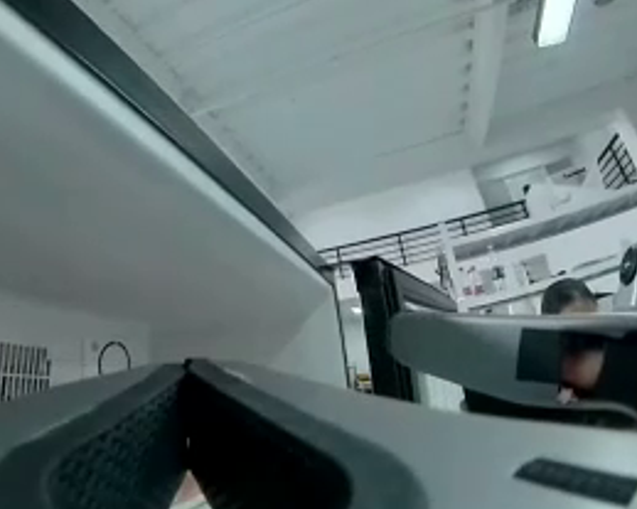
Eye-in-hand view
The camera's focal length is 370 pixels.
Question: I'd like the distance from the camera to point [197, 153]. Give it in metres.
Answer: 0.13

Question: Which is closer to where the photo was taken from, point [8, 379] or point [397, 43]?
Answer: point [8, 379]

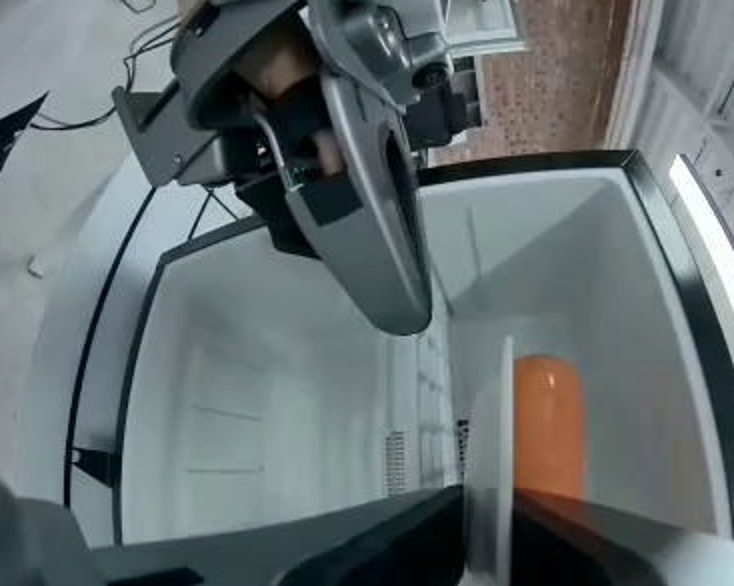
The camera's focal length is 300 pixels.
Question: I'd like the distance from the camera to point [575, 353]. Give it in metres.
Answer: 0.27

Question: Which is closer to where the photo was taken from, point [709, 357] or point [213, 243]?
Answer: point [709, 357]

